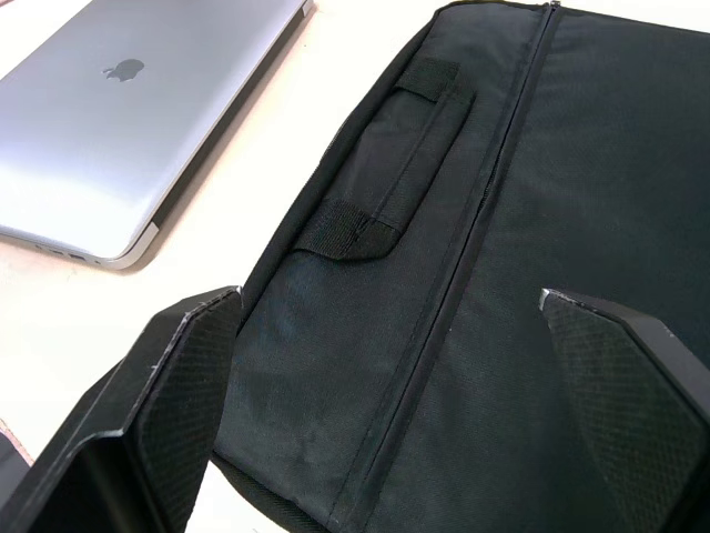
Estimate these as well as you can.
Taking depth into account, point [66, 41] and the laptop bag at [499, 255] are 40.4 cm apart.
The laptop bag at [499, 255] appears at a camera distance of 22.4 cm.
Comparing how far point [600, 112] and point [66, 41] are from the camera, the farther is point [66, 41].
The distance between the lens and point [658, 465] is 6.5 cm.
The direct distance between point [600, 112] and point [447, 450] works out to 22.6 cm.
Of point [84, 351] and point [447, 450], the one nearer the lens is point [447, 450].
